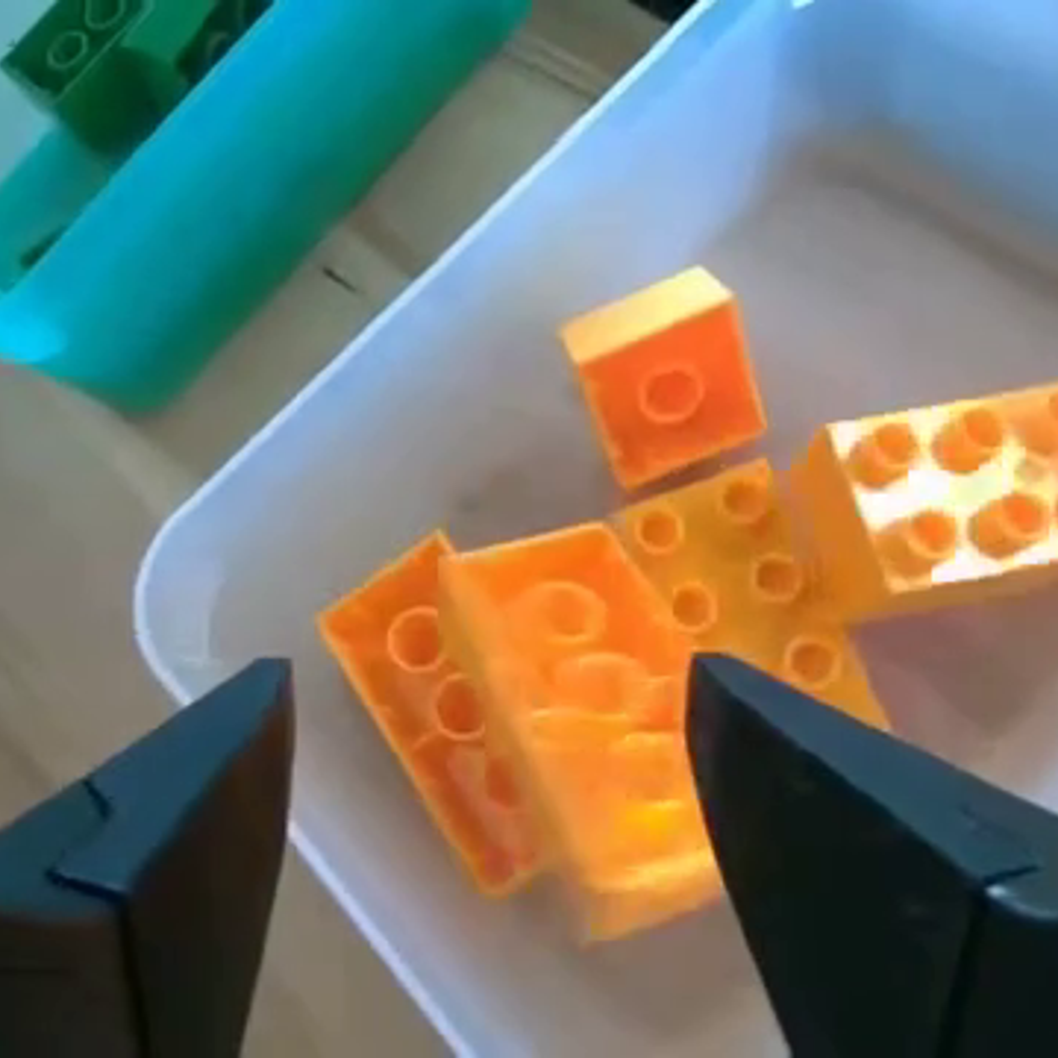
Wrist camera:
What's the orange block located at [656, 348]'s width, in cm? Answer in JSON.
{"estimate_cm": 3.1}

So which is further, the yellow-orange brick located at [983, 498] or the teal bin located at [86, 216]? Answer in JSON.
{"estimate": "teal bin"}

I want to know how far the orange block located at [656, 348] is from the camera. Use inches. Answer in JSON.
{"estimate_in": 7.3}

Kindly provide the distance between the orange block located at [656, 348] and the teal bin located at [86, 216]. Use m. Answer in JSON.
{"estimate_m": 0.117}

